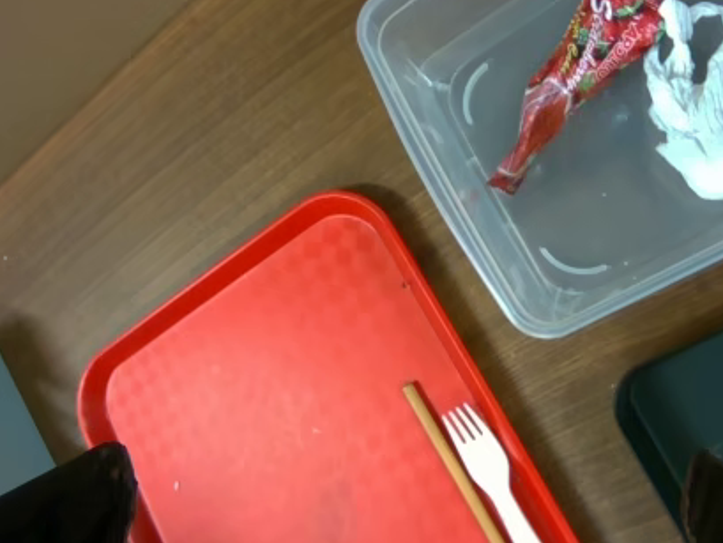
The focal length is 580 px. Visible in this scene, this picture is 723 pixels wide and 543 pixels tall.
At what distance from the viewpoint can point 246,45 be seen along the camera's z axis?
17.05 inches

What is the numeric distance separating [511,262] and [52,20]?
1.168 feet

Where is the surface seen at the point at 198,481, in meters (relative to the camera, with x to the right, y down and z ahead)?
(-0.120, 0.156, 0.439)

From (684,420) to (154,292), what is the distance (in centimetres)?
38.1

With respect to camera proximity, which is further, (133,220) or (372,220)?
(133,220)

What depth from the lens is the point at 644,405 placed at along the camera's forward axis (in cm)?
31.5

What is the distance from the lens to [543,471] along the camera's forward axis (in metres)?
0.34

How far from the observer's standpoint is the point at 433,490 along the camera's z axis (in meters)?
0.36

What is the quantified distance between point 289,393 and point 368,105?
20.8 cm

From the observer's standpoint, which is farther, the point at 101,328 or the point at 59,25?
the point at 101,328

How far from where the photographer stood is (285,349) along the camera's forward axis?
0.41 meters

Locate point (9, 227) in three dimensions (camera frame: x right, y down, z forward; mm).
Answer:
(-309, -39, 530)

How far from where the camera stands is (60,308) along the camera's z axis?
50.3cm

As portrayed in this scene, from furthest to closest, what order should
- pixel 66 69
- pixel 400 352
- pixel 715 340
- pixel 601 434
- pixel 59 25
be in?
pixel 66 69 → pixel 59 25 → pixel 400 352 → pixel 601 434 → pixel 715 340

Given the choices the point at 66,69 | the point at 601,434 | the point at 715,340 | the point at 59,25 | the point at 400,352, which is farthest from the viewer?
the point at 66,69

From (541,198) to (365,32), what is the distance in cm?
14.4

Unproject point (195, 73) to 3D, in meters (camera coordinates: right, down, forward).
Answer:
(-0.127, -0.153, 0.452)

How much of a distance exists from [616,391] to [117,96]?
1.436 feet

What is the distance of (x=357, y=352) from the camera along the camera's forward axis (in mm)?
388

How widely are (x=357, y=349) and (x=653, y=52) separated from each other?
253 mm

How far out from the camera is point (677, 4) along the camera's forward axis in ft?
0.96

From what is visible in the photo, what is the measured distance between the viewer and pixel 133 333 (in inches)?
17.80

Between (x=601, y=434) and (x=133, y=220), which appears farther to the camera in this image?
(x=133, y=220)
